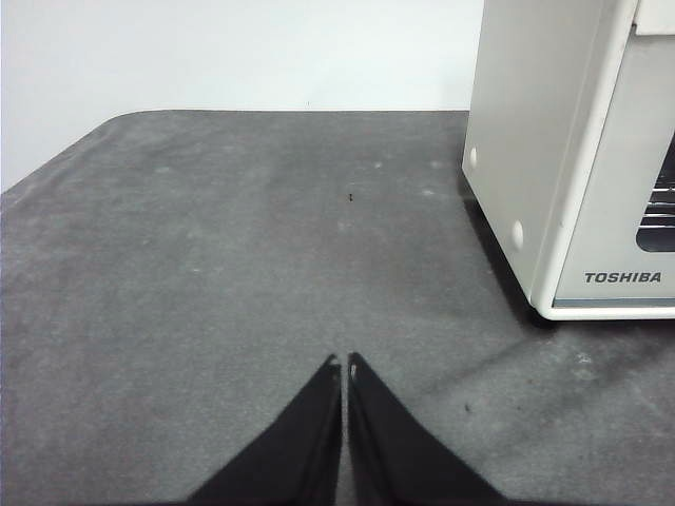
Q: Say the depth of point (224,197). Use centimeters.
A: 46.6 cm.
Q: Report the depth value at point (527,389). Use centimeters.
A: 26.3 cm.
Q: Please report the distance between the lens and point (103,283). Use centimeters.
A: 35.2 cm.
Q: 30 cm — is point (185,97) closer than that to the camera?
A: No.
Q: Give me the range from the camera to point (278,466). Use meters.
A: 0.073 m.
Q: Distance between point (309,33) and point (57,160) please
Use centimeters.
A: 34.9 cm.
